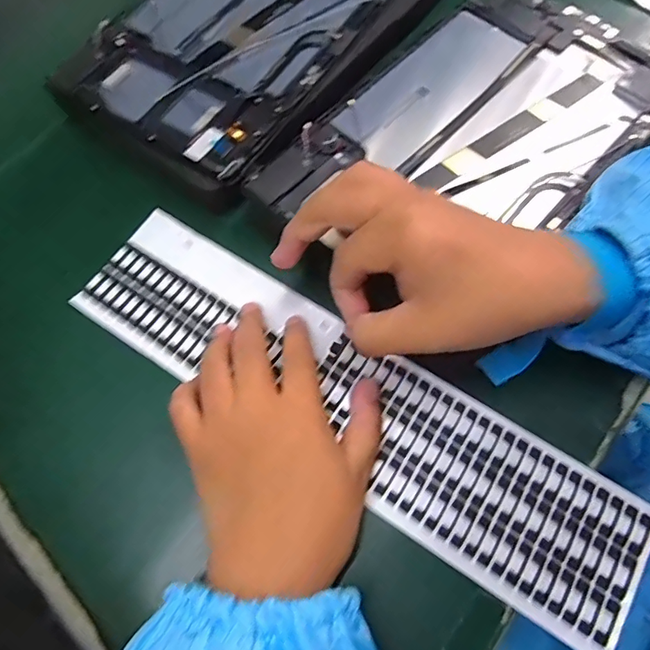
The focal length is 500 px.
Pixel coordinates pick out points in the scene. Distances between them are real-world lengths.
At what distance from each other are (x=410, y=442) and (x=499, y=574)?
70mm

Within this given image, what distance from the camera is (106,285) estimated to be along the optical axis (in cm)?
28.8

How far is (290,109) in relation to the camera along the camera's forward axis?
11.72 inches

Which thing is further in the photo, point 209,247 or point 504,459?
point 209,247

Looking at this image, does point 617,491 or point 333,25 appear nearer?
point 617,491

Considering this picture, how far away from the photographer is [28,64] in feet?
2.572

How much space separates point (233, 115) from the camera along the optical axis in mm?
299

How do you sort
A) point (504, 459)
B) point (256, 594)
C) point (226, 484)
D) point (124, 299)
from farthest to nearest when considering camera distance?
1. point (124, 299)
2. point (504, 459)
3. point (226, 484)
4. point (256, 594)

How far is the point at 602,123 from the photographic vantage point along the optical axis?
29.0cm

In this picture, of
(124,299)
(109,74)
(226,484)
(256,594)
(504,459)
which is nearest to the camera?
(256,594)

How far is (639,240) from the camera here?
0.191 metres

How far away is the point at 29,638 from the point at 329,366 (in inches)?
6.56

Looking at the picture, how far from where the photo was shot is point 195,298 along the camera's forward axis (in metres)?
0.283

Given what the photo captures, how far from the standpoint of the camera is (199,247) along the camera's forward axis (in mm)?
294

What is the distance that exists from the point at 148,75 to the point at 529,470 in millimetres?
319

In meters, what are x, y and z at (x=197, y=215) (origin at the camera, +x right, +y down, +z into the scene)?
(-0.076, -0.066, 0.300)

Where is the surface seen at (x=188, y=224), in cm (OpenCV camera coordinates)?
(-8.2, -6.1, 30.0)

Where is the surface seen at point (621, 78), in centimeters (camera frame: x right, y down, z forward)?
(18.0, -15.0, 29.8)

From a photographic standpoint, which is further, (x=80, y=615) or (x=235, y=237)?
(x=235, y=237)

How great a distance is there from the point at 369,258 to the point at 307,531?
115 millimetres

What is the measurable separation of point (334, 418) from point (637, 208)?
0.164m

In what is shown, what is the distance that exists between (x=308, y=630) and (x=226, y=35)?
33.7 centimetres

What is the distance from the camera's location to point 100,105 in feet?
1.010
